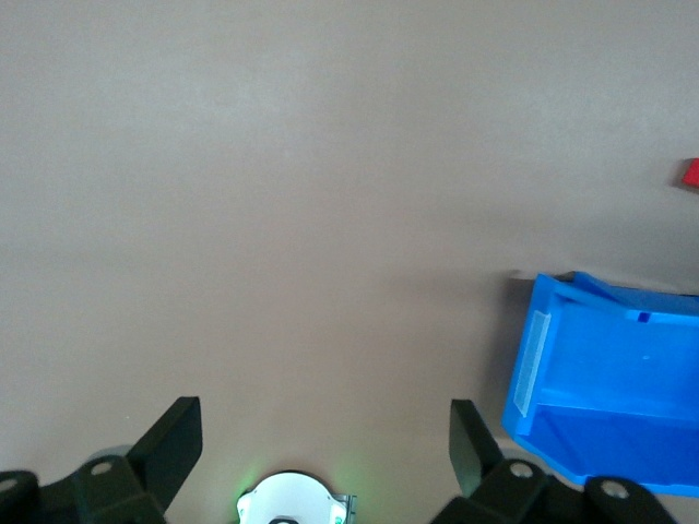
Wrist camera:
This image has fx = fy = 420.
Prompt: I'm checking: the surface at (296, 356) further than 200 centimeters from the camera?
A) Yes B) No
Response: B

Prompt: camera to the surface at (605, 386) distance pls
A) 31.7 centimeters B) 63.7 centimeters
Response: B

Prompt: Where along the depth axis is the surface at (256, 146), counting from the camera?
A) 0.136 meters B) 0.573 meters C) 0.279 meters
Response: B

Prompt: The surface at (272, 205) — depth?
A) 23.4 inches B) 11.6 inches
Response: A

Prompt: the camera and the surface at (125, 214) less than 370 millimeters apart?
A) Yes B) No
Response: B

